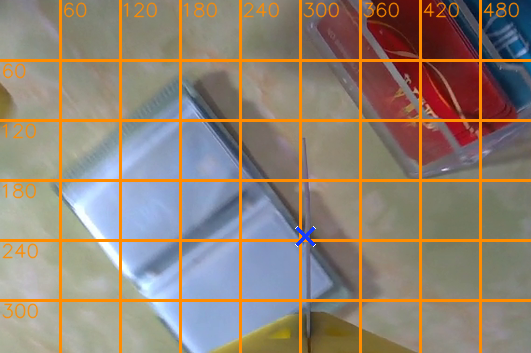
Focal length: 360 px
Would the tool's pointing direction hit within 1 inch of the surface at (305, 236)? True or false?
false

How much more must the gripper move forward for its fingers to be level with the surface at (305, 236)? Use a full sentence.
The approach-axis offset between the TCP and the surface at (305, 236) is 4.2 inches.

